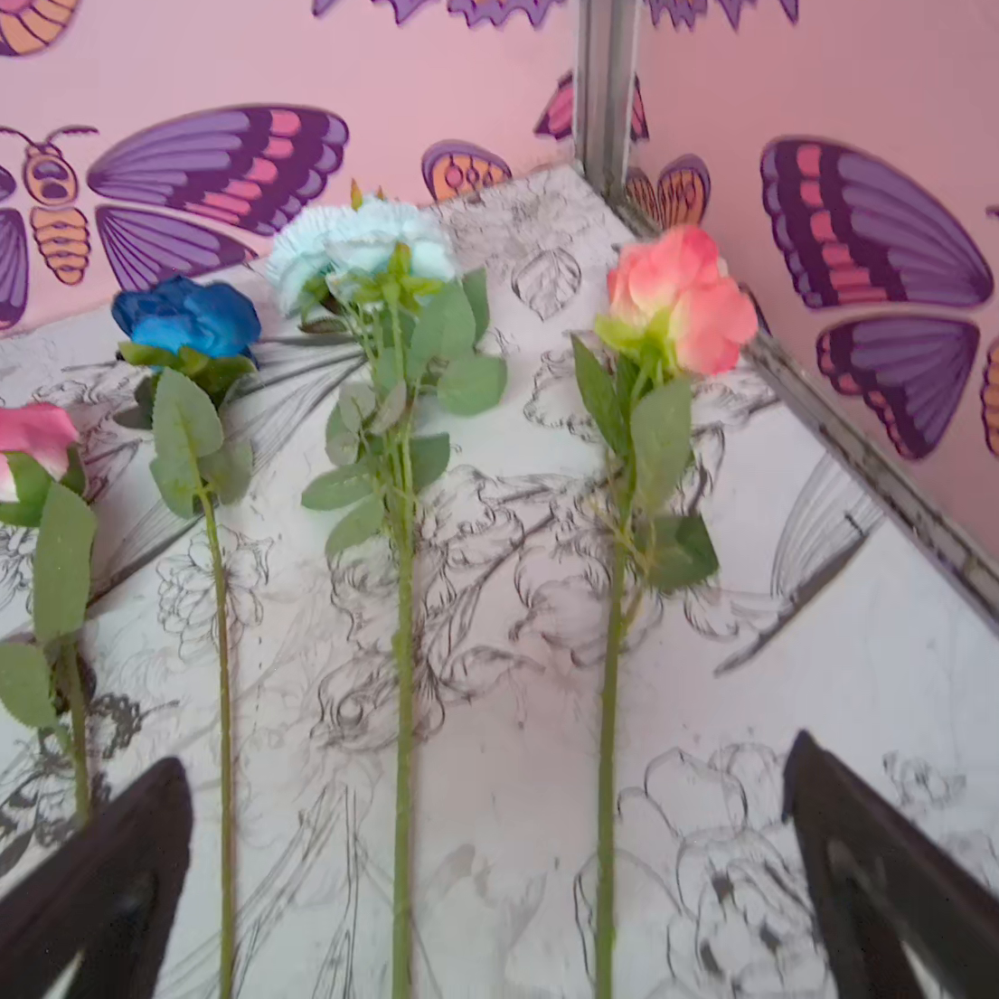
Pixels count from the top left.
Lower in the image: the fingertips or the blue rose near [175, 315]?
the fingertips
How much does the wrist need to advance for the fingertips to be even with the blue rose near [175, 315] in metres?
0.253 m
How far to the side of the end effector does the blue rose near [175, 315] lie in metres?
0.159 m to the left
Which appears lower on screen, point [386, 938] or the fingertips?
point [386, 938]
